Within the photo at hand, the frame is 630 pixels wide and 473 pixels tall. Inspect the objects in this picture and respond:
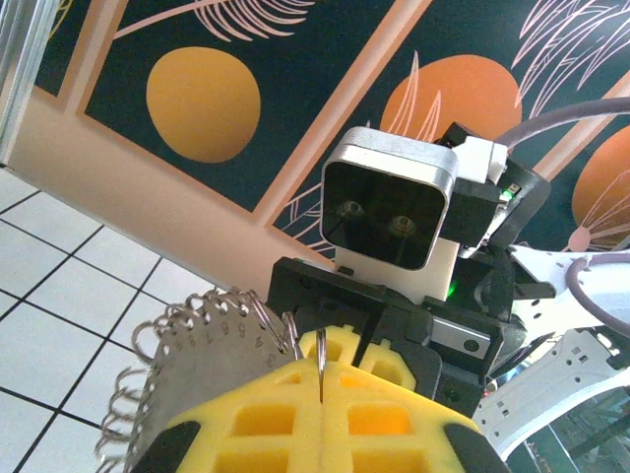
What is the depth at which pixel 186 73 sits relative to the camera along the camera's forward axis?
0.585 metres

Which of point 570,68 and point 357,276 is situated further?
point 570,68

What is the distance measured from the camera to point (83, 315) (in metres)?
0.465

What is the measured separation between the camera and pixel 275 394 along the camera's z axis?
0.242 feet

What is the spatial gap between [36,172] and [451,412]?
77.7 cm

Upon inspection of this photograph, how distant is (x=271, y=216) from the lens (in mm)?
697

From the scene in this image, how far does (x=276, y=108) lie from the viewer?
0.611 metres

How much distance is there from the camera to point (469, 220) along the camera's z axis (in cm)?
13.2

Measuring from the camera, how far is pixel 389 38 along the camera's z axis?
0.565 metres

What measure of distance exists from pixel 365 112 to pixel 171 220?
384 mm

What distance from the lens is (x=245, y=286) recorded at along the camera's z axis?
0.764m

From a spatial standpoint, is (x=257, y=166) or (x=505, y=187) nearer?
(x=505, y=187)

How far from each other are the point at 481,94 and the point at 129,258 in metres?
0.596

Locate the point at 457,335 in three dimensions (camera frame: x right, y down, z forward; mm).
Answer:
(60, 40, 160)

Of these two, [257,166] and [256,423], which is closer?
[256,423]

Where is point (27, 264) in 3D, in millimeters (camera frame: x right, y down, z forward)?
(-351, 32, 473)

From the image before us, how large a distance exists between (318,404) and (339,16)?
0.593 m
